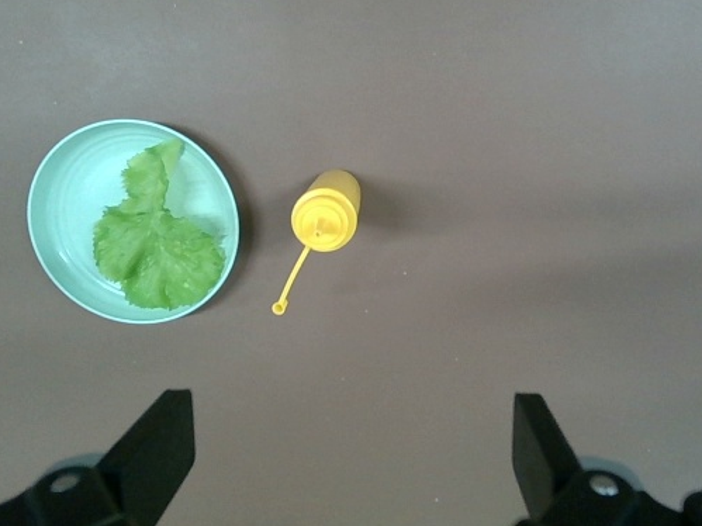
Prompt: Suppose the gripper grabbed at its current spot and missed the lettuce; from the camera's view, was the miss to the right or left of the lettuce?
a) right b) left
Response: a

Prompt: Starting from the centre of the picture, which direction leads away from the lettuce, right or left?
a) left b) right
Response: b

